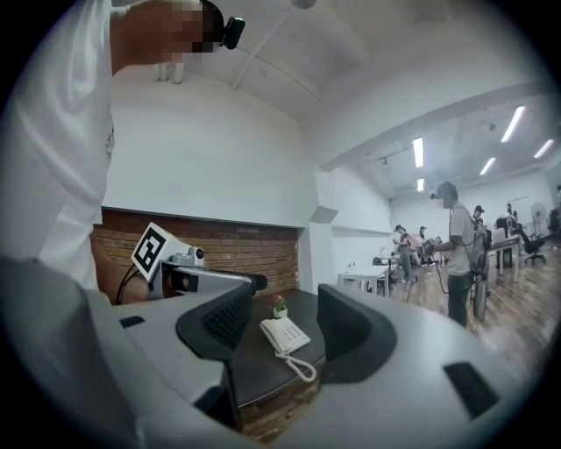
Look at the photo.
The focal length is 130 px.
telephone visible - Yes.
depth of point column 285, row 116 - 161 cm.
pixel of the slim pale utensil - Slim pale utensil not visible.
